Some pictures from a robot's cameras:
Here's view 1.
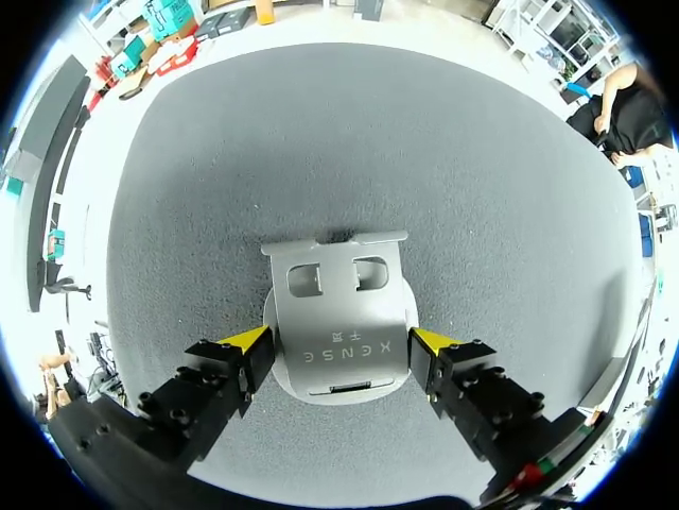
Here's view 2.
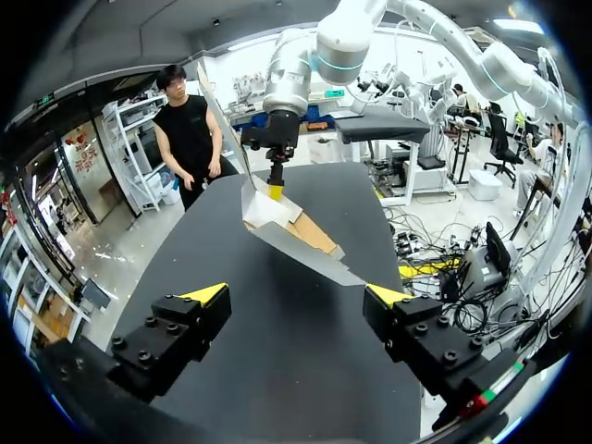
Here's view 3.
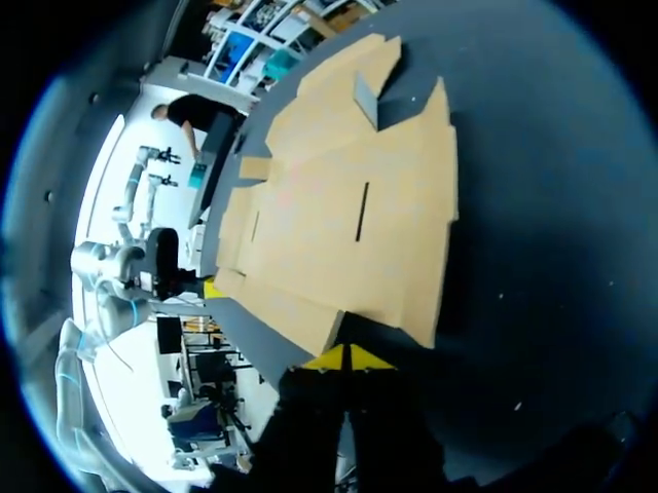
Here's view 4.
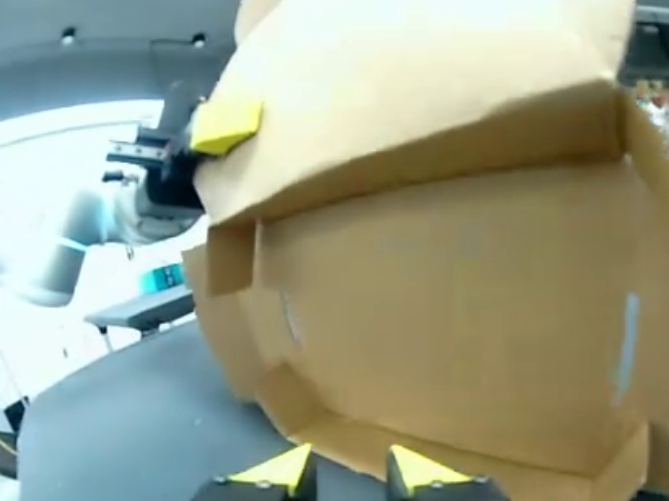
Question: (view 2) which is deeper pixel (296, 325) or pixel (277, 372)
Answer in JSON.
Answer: {"answer": "pixel (296, 325)"}

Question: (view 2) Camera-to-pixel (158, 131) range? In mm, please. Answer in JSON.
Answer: {"answer_mm": 1015}

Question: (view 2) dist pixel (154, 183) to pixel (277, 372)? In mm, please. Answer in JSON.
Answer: {"answer_mm": 3138}

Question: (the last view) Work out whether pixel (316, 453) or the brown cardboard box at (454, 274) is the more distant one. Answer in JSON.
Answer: {"answer": "pixel (316, 453)"}

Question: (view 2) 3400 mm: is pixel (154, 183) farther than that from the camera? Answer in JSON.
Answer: {"answer": false}

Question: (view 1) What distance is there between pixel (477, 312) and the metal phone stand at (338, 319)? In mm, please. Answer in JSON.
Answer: {"answer_mm": 88}

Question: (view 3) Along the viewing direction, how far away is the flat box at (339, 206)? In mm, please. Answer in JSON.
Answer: {"answer_mm": 162}

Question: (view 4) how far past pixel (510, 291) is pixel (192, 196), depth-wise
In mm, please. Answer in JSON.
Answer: {"answer_mm": 123}

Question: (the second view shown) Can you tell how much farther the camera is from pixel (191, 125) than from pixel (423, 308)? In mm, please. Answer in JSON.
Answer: {"answer_mm": 1034}

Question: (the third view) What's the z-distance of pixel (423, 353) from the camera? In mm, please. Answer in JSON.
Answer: {"answer_mm": 101}

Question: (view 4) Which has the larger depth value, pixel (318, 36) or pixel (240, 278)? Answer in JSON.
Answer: {"answer": "pixel (240, 278)"}

